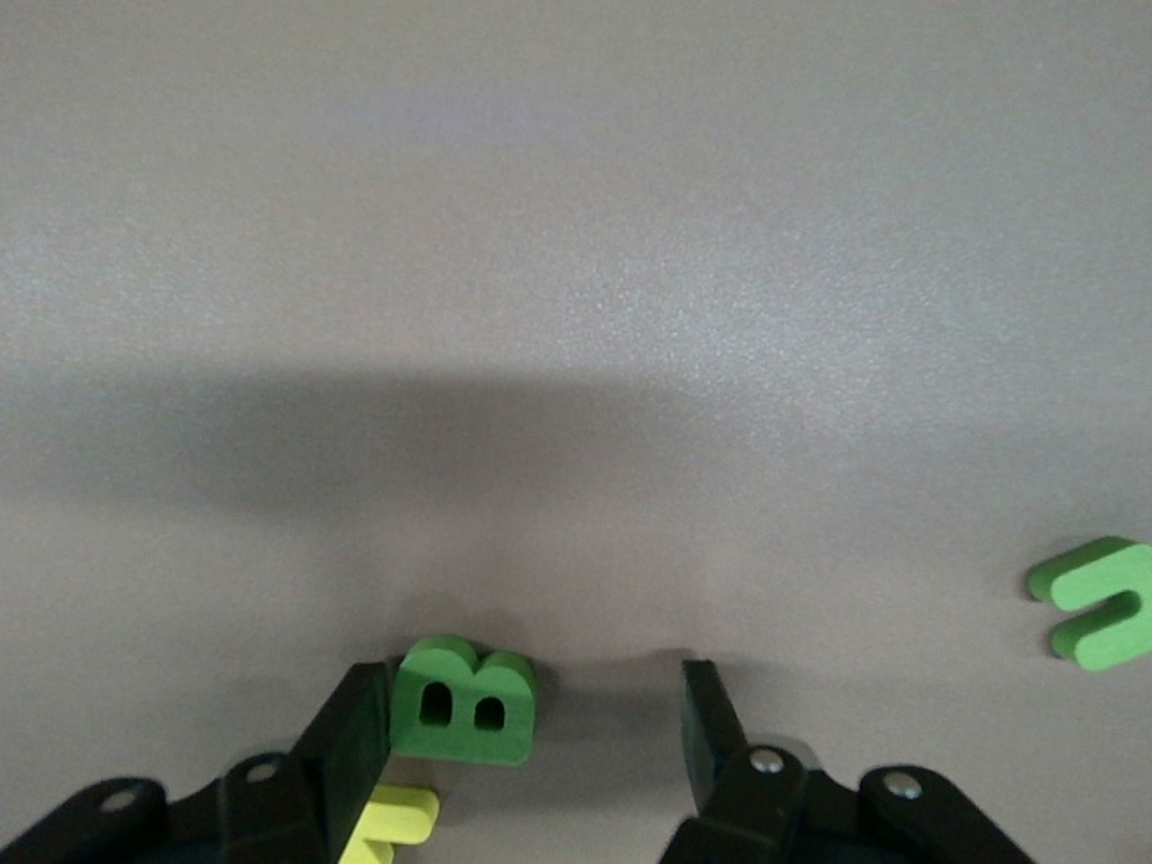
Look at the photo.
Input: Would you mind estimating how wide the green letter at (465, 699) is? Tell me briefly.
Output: It's about 3.1 centimeters across.
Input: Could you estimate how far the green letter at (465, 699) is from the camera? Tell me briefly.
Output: Maybe 15.0 centimeters.
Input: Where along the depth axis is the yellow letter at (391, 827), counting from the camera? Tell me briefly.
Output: I'd say 15.2 centimeters.
